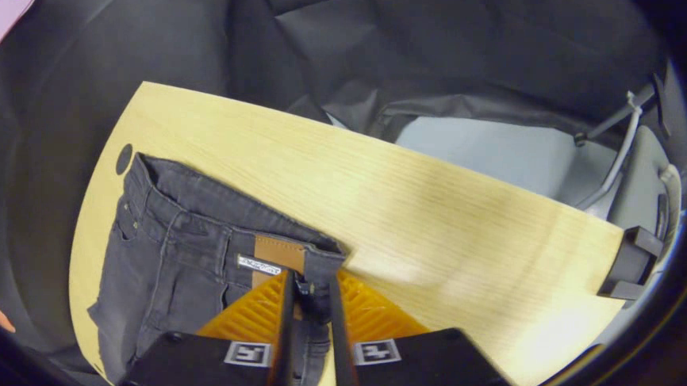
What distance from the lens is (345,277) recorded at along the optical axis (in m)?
0.135

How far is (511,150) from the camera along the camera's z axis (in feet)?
2.730

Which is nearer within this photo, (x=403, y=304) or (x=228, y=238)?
(x=403, y=304)

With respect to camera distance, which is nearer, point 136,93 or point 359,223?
point 359,223

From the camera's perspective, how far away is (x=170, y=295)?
183 mm

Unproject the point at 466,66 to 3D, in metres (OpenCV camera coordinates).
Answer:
(0.432, -0.456, 0.682)

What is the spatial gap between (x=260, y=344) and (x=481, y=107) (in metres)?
1.046

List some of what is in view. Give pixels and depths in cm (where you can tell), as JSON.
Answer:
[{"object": "dark clamp", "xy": [628, 261]}, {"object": "waist", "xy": [197, 234], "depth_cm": 18.6}]

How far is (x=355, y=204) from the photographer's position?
0.167m

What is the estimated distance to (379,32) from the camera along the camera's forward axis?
617 millimetres

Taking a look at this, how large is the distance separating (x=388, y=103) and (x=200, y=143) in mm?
861

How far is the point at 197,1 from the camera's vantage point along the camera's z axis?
318 millimetres

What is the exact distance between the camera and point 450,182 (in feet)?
0.497

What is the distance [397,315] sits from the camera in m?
0.096

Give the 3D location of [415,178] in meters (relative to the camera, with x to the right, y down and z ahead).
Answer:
(0.046, -0.010, 0.159)

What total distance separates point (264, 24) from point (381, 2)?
0.333 m

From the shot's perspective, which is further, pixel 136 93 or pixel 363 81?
pixel 363 81
